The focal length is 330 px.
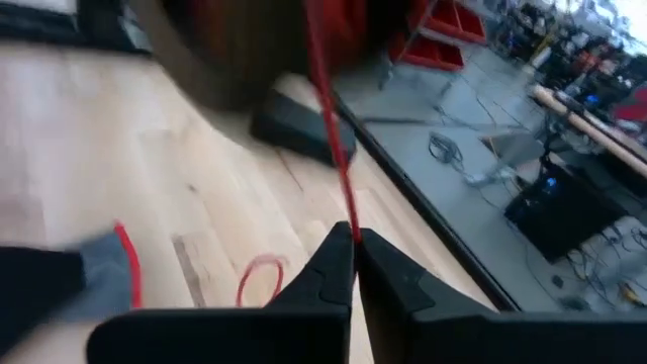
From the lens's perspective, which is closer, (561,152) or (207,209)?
(207,209)

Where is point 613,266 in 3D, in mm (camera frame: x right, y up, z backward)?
(2030, -583, -2283)

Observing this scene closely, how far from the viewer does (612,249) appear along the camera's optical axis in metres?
2.372

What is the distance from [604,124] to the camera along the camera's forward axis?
202.1 cm

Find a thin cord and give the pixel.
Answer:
(329, 121)

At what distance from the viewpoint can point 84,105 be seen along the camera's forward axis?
38.0 cm

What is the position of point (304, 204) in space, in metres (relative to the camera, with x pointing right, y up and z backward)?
(-0.027, -0.026, -0.424)

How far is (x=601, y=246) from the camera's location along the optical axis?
242.8 cm

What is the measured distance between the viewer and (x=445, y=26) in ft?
9.697

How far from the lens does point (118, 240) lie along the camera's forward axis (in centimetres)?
26.4

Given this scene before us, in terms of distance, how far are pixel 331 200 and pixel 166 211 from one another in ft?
0.683

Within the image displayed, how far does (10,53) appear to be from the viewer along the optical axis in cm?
38.6

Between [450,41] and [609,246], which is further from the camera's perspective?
[450,41]

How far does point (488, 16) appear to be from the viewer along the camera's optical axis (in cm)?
324.2

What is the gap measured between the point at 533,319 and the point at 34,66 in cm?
53.6

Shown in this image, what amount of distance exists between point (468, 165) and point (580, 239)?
93.2 centimetres

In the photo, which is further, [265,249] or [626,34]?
[626,34]

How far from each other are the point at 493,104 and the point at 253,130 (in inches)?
172.88
